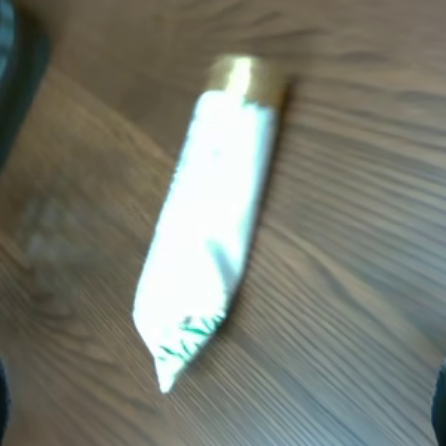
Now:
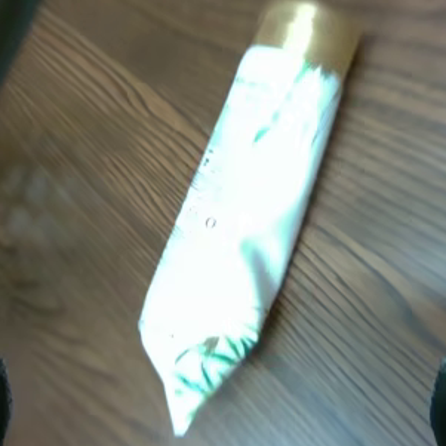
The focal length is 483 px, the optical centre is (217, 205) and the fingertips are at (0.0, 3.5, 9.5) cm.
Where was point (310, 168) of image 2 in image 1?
[256, 180]
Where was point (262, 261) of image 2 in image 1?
[225, 255]
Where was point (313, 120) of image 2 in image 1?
[253, 144]
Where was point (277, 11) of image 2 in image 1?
[221, 64]
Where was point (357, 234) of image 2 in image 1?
[297, 229]
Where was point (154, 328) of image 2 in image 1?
[143, 312]
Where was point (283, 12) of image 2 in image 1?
[225, 65]
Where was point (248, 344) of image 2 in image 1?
[217, 320]
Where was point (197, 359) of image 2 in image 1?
[177, 334]
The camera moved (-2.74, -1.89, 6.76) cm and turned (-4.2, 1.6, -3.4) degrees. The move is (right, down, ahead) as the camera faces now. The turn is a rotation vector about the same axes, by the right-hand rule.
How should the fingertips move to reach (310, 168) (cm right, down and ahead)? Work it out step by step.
Match in image 1: (256, 180)
Lens distortion: small
Corrected for the turn = (256, 180) rotated by (4.2, -1.6, 3.4) degrees = (245, 146)
Disparity in x = 245 - 310 = -65 px
Pixels from centre = 245 - 217 = 28 px
Depth = (focal length * move right - pixels from centre * move ahead) / disparity = (483 * (-2.74) - 28 * 6.76) / (-65) = (-1323.42 - 189.28) / (-65) = -1512.7 / (-65) = 23.3 cm
Right of the camera = (x - centre x) * depth / focal length = (310 - 217) * 23.3 / 483 = 4.5 cm
Down from the camera = (y - centre y) * depth / focal length = (168 - 205) * 23.3 / 483 = -1.8 cm
From the fingertips = (right, down, depth) - fingertips = (4.5, -1.8, 23.3) - (0.0, 3.5, 9.5) = (4.5, -5.3, 13.8) cm
Between the fingers? no
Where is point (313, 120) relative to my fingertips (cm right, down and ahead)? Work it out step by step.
Match in image 1: (253, 144)
Lens distortion: small
Corrected for the turn = (253, 144) rotated by (4.2, -1.6, 3.4) degrees = (244, 110)
Disparity in x = 244 - 313 = -69 px
Pixels from centre = 244 - 217 = 27 px
Depth = (focal length * move right - pixels from centre * move ahead) / disparity = (483 * (-2.74) - 27 * 6.76) / (-69) = (-1323.42 - 182.52) / (-69) = -1505.94 / (-69) = 21.8 cm
Right of the camera = (x - centre x) * depth / focal length = (313 - 217) * 21.8 / 483 = 4.3 cm
Down from the camera = (y - centre y) * depth / focal length = (120 - 205) * 21.8 / 483 = -3.8 cm
From the fingertips = (right, down, depth) - fingertips = (4.3, -3.8, 21.8) - (0.0, 3.5, 9.5) = (4.3, -7.3, 12.3) cm
Between the fingers? no
